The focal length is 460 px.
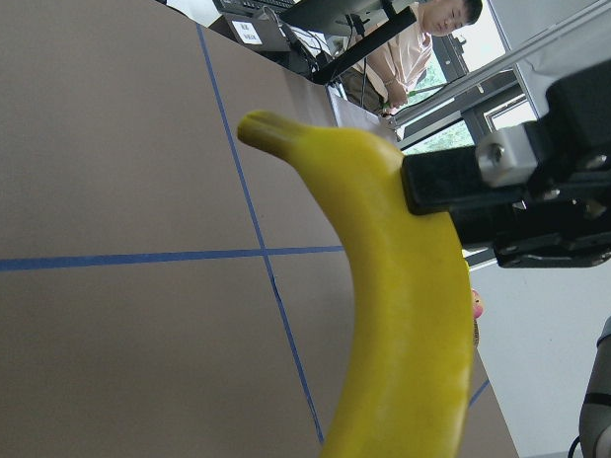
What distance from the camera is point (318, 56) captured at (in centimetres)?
135.4

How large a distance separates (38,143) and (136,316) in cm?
19.1

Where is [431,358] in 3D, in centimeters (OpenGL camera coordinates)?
(4.0, -4.2, -14.7)

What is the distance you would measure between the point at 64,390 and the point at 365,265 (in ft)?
1.080

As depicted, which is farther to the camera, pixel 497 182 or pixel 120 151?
pixel 120 151

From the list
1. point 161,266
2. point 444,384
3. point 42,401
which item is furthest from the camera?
point 161,266

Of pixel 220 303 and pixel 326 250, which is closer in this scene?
pixel 220 303

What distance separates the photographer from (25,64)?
460mm

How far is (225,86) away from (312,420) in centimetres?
52.4

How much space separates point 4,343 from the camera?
1.159 ft

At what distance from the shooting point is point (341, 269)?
32.41 inches

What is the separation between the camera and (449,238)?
160 mm

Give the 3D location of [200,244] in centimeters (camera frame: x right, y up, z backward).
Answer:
(-12.9, -1.9, -56.5)

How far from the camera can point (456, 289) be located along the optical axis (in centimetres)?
15.4

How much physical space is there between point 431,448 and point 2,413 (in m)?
0.333

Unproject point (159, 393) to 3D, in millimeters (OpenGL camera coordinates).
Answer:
(-142, -159, -444)

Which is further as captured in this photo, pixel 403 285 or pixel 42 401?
pixel 42 401

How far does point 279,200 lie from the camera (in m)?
0.747

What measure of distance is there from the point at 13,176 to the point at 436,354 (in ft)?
1.344

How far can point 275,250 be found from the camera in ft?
2.247

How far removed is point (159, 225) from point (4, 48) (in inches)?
8.98

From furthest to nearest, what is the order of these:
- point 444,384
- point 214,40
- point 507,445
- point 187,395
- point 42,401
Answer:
1. point 507,445
2. point 214,40
3. point 187,395
4. point 42,401
5. point 444,384

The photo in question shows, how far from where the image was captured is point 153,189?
1.761 feet
